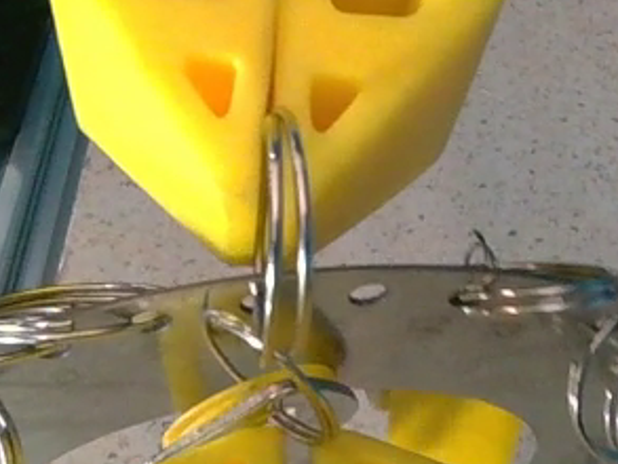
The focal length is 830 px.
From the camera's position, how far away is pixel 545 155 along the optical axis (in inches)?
15.56

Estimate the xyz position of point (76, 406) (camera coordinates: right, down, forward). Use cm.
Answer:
(-3.2, 2.4, 11.7)

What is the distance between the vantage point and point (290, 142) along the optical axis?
0.080m

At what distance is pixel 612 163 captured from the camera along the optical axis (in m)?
0.395

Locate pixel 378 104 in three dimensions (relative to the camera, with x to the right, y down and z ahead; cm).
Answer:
(0.7, -1.3, 8.4)

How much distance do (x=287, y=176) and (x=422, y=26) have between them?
0.022 metres

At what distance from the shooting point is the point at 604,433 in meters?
0.125

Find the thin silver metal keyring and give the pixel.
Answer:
[505, 296]

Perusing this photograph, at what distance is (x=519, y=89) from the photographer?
42.0cm

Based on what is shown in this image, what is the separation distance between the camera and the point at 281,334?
0.091 m

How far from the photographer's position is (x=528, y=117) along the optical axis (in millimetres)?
409

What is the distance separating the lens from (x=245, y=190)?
0.080 m

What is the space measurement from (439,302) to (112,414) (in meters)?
0.049

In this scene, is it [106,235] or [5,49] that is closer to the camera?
[106,235]

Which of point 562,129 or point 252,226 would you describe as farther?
point 562,129

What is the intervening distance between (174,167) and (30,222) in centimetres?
28.8

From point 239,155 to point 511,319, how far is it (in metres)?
0.049
